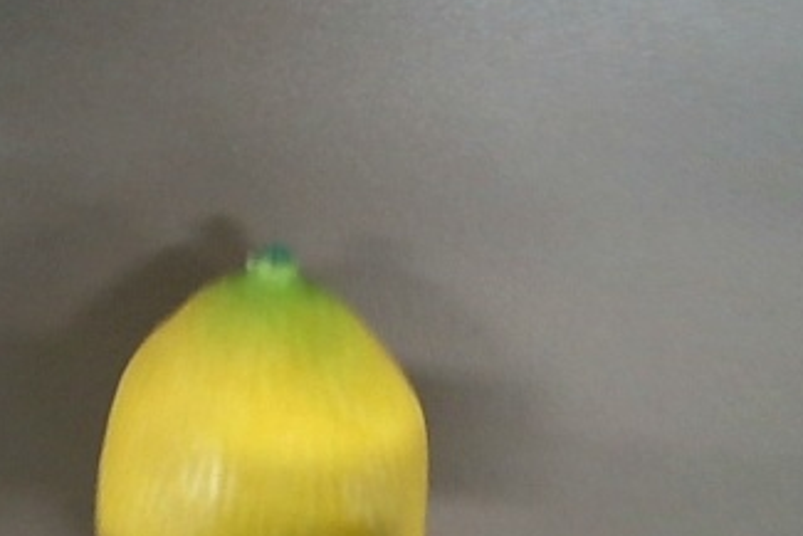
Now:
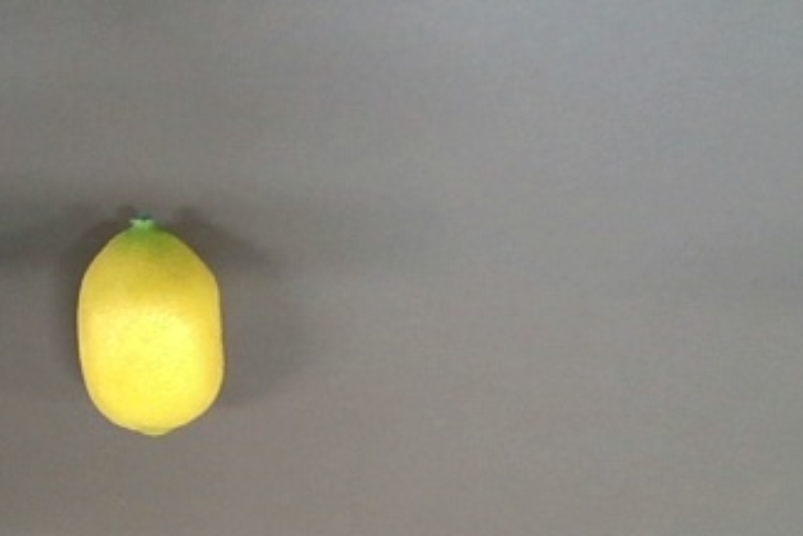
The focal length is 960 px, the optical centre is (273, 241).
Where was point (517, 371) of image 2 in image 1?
out of view
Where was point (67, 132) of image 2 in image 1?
[104, 24]
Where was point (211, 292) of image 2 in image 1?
[417, 437]
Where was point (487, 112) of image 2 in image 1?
out of view
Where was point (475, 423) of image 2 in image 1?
out of view
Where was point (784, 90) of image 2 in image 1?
out of view
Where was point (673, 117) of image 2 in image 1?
out of view
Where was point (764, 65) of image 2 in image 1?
out of view
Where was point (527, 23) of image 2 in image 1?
out of view
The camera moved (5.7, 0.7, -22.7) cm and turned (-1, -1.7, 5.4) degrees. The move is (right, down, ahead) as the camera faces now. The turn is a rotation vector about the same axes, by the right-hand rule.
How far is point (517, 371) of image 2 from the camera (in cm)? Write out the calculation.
Match in image 1: out of view, so can't triangulate
Depth by eye ≈ 43.0 cm
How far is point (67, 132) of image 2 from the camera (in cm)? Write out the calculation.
Match in image 1: (104, 24)
Lens distortion: small
Without the rotation = (104, 24) rotated by (1, 1.7, -5.4) degrees = (112, 23)
Parallax in y = 23 - 132 = -109 px
Pixels from centre = 23 - 241 = -218 px
Depth = (focal length × move down - pixels from centre × move ahead) / parallax = (960 × 0.7 - (-218) × (-22.7)) / (-109) = (672 - 4948.6) / (-109) = -4276.6 / (-109) = 39.2 cm
